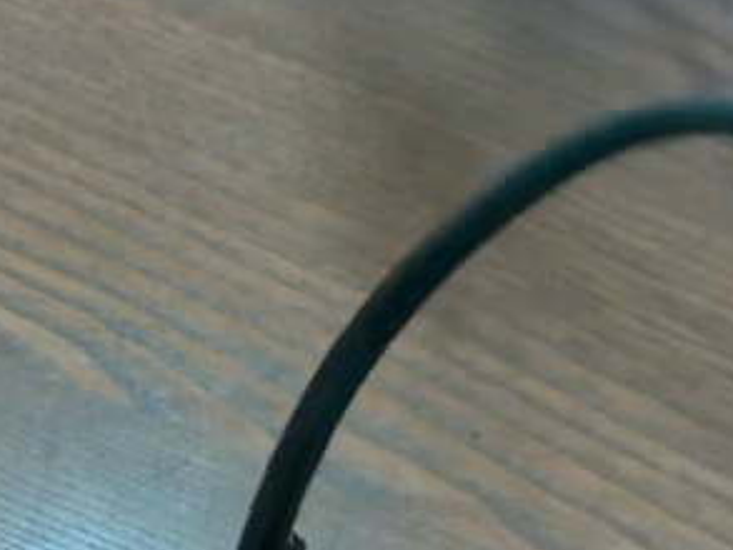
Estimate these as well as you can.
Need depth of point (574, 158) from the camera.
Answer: 31 centimetres.
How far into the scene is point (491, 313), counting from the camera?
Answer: 30 centimetres.
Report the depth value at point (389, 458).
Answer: 29 centimetres.
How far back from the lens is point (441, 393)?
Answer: 30 centimetres.
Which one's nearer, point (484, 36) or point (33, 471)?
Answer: Point (33, 471).
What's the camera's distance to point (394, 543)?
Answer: 29 centimetres.
